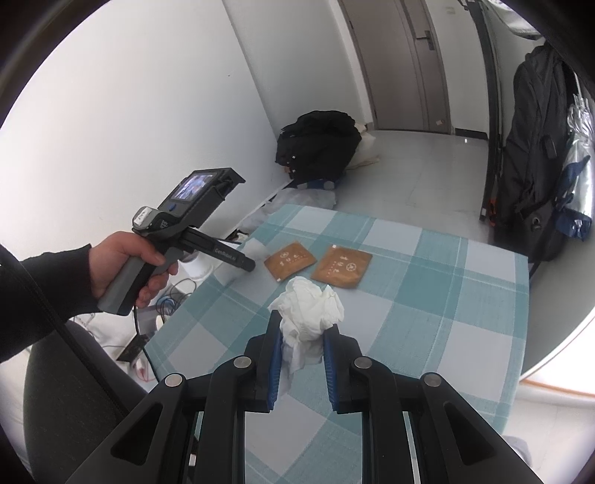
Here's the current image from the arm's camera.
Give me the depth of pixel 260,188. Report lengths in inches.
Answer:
It's 49.0 in away.
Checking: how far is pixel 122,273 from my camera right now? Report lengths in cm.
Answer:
The depth is 18.1 cm.
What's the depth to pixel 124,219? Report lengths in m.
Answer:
I'd say 0.713 m.
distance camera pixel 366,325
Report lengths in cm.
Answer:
Roughly 22.8 cm from the viewpoint.
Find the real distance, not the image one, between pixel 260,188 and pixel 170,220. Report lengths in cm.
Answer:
Just about 111.6 cm.
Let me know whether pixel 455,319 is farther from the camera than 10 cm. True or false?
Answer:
True
